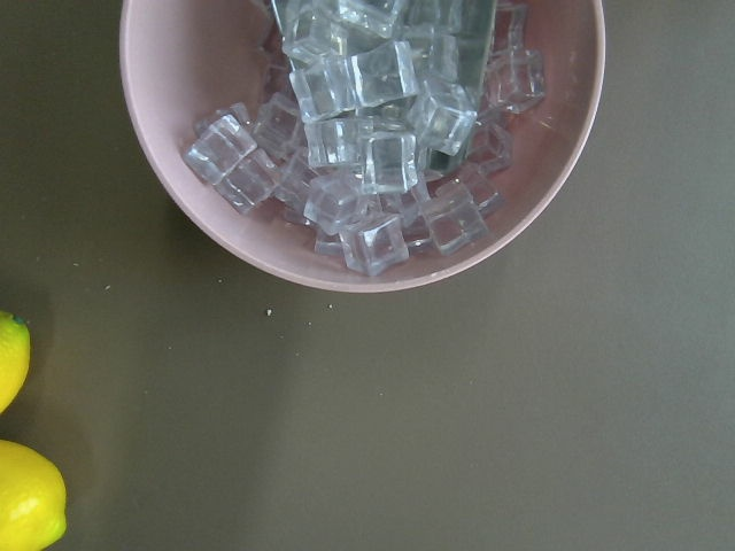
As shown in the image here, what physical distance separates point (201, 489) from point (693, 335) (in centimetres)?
31.4

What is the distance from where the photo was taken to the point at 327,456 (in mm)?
326

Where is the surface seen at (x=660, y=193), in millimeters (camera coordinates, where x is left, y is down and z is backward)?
(-172, -47, -313)

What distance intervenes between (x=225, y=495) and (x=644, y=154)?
12.84 inches

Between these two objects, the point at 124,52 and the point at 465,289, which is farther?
the point at 465,289

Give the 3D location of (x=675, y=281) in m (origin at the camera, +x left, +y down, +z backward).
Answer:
(-0.183, 0.005, -0.316)

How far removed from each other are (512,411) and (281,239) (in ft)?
0.573

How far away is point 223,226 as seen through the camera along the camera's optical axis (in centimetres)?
23.3

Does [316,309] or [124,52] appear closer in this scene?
[124,52]

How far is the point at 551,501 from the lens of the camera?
32.6 centimetres

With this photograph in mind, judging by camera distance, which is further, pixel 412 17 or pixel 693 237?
pixel 693 237

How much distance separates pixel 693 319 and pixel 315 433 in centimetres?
23.8

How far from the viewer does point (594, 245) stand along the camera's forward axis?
1.036 feet

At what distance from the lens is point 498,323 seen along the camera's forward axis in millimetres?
320

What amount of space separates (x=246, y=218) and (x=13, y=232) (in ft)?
0.544

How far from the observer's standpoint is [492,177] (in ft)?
0.895

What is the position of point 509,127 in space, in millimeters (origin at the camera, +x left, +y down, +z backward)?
(-72, -75, -273)

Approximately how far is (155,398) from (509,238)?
0.235 m

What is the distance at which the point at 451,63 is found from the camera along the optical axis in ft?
0.764

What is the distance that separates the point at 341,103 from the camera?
0.228 meters

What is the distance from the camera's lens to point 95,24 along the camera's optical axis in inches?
12.33
